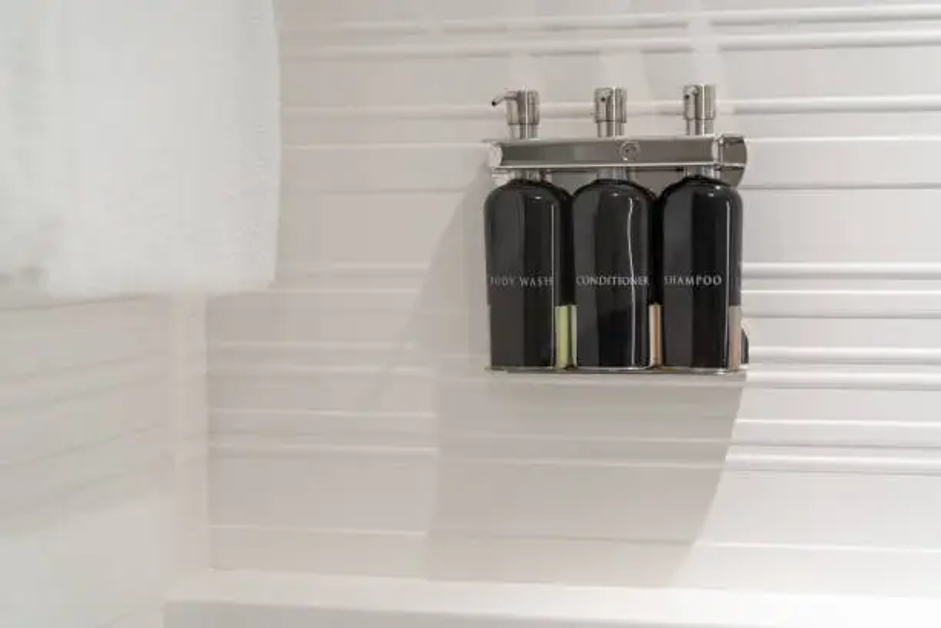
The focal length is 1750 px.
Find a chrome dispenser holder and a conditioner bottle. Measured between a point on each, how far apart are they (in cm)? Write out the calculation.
Chrome dispenser holder: at (626, 150), depth ≈ 136.2 cm
Conditioner bottle: at (612, 260), depth ≈ 135.6 cm
Difference in the image plane ≈ 8.7 cm
Depth difference = 136.2 − 135.6 = 0.6 cm
Straight-line distance = √(difference in the image plane² + depth difference²) = √(8.7² + 0.6²) = 8.7 cm
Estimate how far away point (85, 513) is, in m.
1.291
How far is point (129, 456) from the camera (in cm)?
136.0
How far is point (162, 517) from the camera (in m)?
1.409
